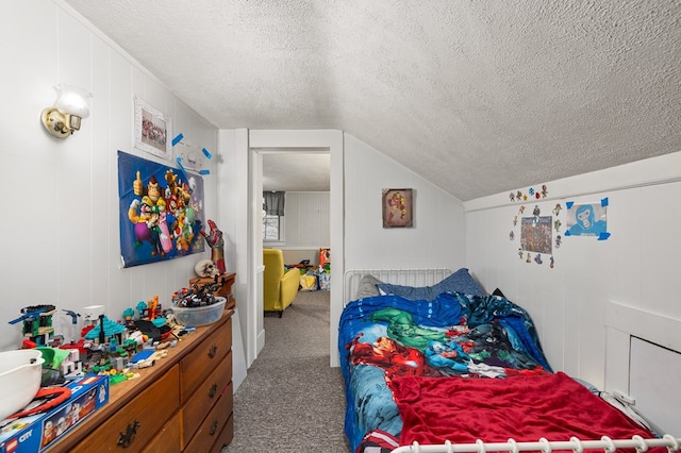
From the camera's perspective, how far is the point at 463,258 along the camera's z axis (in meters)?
3.12

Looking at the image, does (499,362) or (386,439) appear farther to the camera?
(499,362)

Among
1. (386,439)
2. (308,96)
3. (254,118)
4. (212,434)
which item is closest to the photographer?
(386,439)

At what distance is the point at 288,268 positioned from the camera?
21.4 feet

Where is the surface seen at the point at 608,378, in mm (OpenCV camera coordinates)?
(1278, 724, 1455)

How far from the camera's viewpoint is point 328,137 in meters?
2.99

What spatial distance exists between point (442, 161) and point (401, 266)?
3.78 feet

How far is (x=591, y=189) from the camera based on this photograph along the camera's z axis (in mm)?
1540

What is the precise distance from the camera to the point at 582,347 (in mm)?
1613

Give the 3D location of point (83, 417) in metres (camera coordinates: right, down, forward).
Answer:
(-0.71, 0.53, 0.84)

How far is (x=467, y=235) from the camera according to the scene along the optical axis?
10.2ft

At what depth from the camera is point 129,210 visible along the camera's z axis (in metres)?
1.61

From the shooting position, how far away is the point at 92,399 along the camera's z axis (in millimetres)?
866

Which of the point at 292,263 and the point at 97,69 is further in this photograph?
the point at 292,263

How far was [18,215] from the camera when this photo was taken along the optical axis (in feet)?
3.54

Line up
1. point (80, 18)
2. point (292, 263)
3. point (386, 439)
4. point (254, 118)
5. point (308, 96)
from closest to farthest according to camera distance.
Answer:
point (386, 439) < point (80, 18) < point (308, 96) < point (254, 118) < point (292, 263)

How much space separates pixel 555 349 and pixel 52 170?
2.69 meters

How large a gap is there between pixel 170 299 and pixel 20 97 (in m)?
1.34

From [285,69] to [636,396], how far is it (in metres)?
2.35

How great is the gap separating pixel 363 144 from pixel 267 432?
2.51 meters

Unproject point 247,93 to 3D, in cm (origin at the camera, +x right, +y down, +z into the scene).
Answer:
(-65, -93, 212)

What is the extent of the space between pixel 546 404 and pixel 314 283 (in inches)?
213

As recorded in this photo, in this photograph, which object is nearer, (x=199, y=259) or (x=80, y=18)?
(x=80, y=18)
